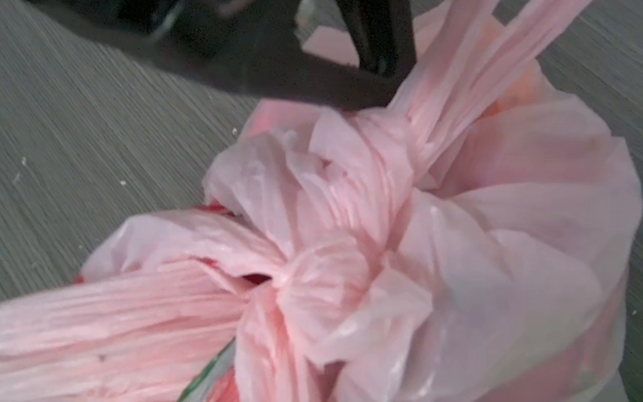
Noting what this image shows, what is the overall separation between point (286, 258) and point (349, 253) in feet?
0.046

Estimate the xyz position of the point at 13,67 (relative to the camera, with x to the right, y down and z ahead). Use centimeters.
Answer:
(-20.9, -8.4, 28.9)

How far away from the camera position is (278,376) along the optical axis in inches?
3.05

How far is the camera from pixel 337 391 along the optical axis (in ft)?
0.254

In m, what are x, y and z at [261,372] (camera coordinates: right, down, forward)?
(-0.012, 0.031, 0.078)

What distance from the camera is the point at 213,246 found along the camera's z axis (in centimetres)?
9.8

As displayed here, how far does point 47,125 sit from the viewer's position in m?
0.271

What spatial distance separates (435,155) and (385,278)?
34 mm

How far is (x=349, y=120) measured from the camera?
95 mm

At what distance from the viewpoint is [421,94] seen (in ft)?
0.315

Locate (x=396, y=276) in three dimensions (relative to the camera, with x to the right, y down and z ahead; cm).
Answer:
(1.4, 1.4, 7.8)

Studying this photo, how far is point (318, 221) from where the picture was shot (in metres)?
0.089

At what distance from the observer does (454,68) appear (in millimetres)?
95

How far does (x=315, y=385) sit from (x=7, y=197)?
0.864ft

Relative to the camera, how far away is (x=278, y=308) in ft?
0.267
